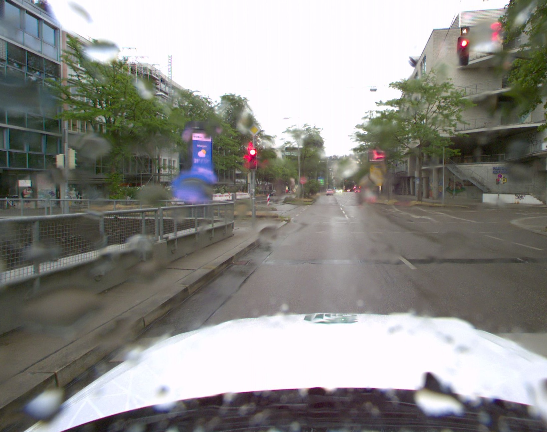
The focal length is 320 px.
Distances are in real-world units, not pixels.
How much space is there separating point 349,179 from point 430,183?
16.7m

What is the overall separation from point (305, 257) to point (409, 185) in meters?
68.6

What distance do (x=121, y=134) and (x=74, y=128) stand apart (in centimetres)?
433

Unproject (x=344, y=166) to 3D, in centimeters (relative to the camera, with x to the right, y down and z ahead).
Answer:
(942, -631, 4068)

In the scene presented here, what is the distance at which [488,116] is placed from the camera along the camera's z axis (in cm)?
3363

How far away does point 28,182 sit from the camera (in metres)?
29.0

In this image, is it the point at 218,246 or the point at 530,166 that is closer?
the point at 218,246

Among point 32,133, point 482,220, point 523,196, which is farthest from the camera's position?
point 523,196

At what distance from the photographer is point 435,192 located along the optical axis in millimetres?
42456

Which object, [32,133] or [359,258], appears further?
[32,133]

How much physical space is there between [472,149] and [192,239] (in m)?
59.5

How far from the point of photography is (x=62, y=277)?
445 centimetres

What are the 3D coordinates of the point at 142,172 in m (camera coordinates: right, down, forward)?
(-15.40, -5.34, 42.28)

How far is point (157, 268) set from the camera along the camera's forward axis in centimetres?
645

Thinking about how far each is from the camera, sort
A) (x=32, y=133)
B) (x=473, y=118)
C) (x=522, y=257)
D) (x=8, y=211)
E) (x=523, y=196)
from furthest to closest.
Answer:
(x=473, y=118) → (x=523, y=196) → (x=32, y=133) → (x=8, y=211) → (x=522, y=257)

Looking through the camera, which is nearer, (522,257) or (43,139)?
(522,257)

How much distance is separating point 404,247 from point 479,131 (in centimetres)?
3633

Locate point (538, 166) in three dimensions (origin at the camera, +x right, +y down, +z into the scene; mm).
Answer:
(29595, -5354, 31444)

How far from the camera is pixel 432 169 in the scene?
46.7m

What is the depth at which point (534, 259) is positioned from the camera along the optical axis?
21.0ft

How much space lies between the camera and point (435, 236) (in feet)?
34.0

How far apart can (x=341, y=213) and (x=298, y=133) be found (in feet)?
78.9

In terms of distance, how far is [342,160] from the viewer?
133ft
